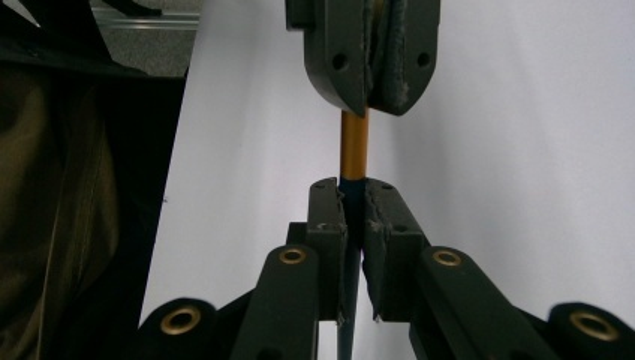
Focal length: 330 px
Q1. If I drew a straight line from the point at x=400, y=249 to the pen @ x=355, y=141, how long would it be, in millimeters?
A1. Around 32 mm, point to point.

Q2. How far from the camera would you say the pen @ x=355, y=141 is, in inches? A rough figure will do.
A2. Estimated at 4 in.

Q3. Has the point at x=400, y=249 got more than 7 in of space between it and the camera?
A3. no

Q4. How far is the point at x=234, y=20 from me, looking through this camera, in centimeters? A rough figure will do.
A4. I'd say 27 cm.

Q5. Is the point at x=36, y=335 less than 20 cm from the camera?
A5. no

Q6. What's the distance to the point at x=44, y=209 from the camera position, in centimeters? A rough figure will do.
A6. Close to 26 cm.

